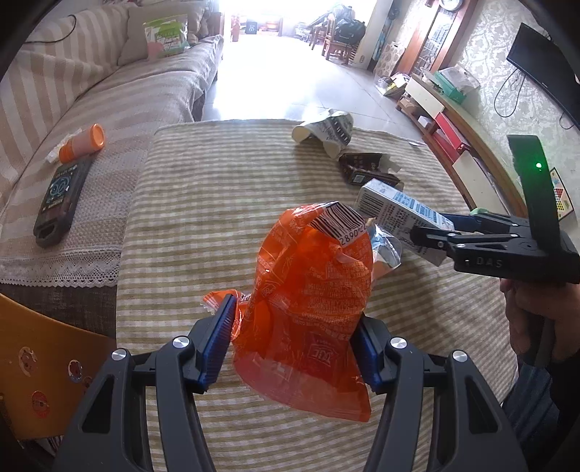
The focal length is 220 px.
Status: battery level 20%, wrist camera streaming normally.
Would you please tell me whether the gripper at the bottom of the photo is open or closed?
Open, with its fingers apart
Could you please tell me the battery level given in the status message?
The battery level is 20%.
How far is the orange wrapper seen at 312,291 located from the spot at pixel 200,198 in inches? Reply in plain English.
That's roughly 7.2 in.
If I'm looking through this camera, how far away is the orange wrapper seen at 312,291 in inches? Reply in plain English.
The orange wrapper seen at 312,291 sits about 3.6 in away.
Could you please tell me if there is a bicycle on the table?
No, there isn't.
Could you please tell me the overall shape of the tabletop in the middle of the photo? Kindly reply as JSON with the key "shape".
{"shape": "rectangular"}
